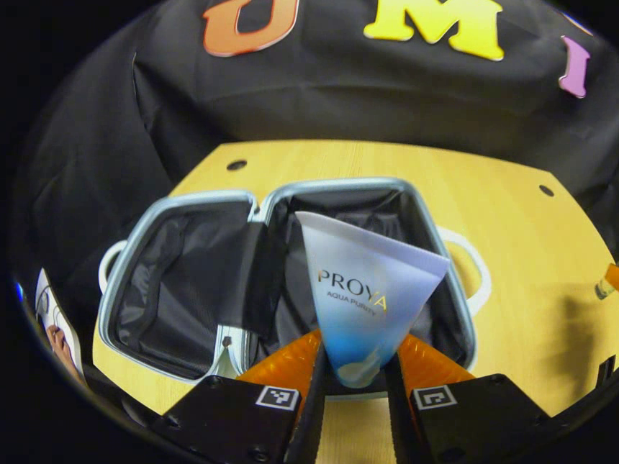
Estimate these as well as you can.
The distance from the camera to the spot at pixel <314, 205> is 34.1cm.
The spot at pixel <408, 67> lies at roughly 36.6cm from the camera.
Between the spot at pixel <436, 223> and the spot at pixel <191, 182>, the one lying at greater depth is the spot at pixel <191, 182>.
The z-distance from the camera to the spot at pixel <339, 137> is 56.1cm.
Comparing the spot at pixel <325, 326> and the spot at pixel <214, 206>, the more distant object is the spot at pixel <214, 206>.
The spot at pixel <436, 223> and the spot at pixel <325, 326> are 32.7cm apart.
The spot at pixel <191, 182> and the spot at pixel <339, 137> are 40.0cm apart.
